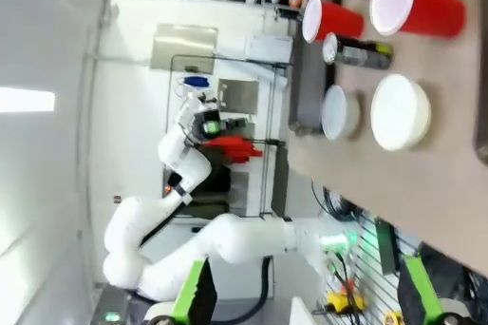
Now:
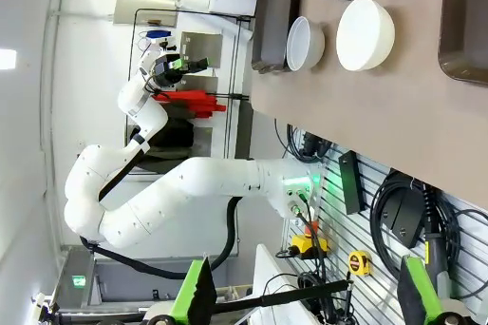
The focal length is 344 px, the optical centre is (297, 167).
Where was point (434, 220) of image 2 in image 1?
[466, 287]
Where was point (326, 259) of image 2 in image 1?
[361, 316]
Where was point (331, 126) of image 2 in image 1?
[367, 195]
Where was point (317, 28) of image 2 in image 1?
[352, 97]
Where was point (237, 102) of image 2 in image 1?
[274, 147]
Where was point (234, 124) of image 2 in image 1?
[271, 169]
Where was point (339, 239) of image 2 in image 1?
[375, 298]
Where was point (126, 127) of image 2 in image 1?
[164, 172]
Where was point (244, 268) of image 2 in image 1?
[279, 312]
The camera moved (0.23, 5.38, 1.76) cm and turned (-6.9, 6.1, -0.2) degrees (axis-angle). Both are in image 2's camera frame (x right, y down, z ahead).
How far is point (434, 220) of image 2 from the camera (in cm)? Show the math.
Match in image 1: (466, 287)
Lens distortion: too large to triangulate
Depth by eye ≈ 55.3 cm
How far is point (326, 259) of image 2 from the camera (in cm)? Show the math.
Match in image 1: (361, 316)
Lens distortion: too large to triangulate
Depth by eye ≈ 94.5 cm
